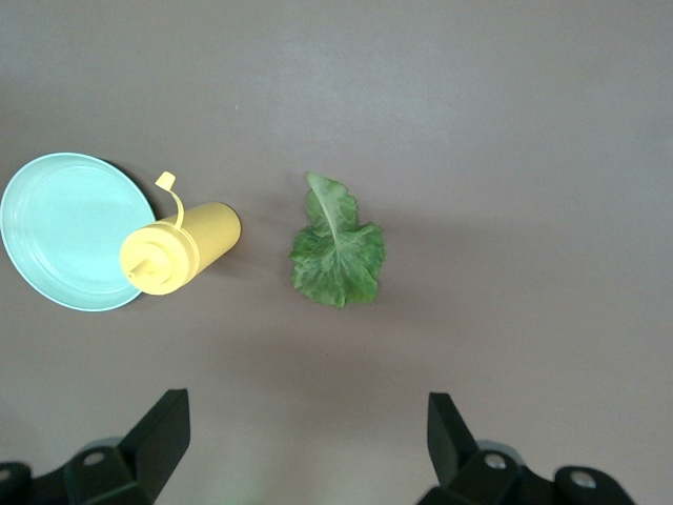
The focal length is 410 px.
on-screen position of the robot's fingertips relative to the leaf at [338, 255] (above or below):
below
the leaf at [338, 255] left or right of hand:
right
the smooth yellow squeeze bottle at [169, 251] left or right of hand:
left
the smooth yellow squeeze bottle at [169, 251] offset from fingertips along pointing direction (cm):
19.3
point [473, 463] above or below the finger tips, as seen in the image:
below
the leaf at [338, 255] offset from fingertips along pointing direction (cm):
33.6
